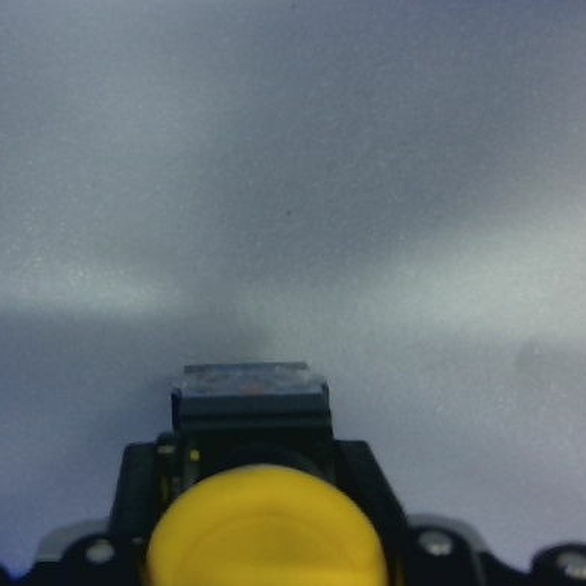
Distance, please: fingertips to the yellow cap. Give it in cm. about 4.5 cm
